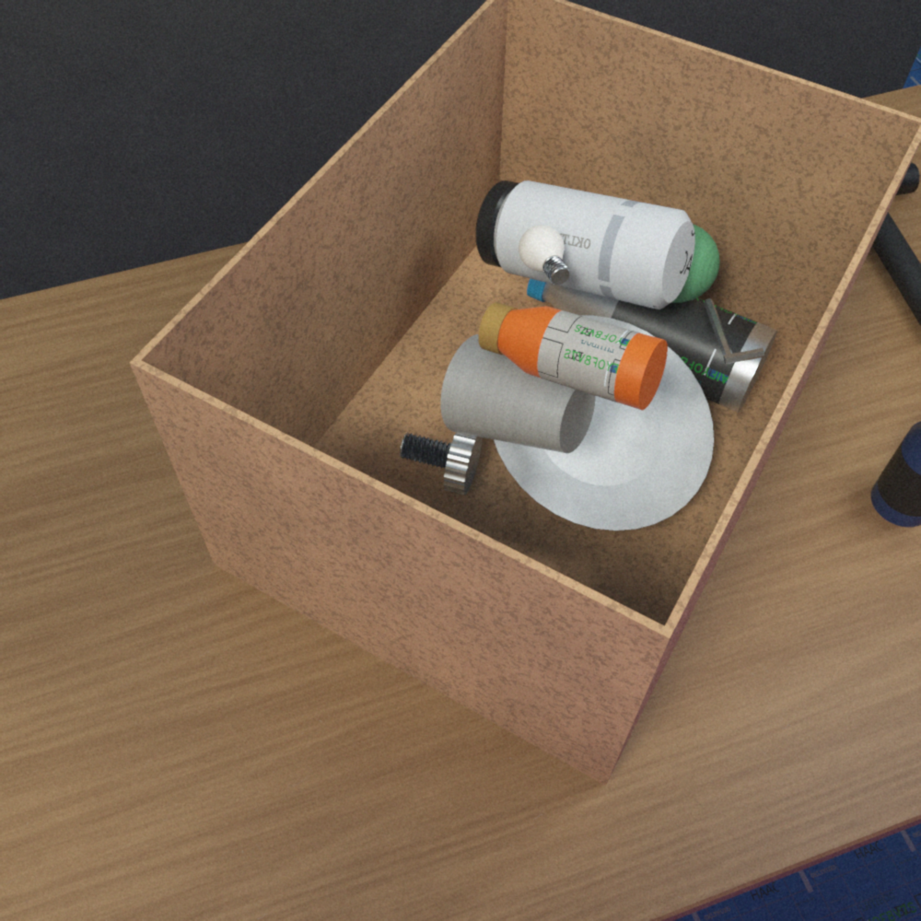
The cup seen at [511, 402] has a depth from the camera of 619mm.
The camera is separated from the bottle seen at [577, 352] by 579mm.
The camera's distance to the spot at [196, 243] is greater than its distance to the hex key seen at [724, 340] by 456mm.
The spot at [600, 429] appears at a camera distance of 714mm.
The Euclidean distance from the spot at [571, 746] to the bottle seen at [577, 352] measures 232mm.
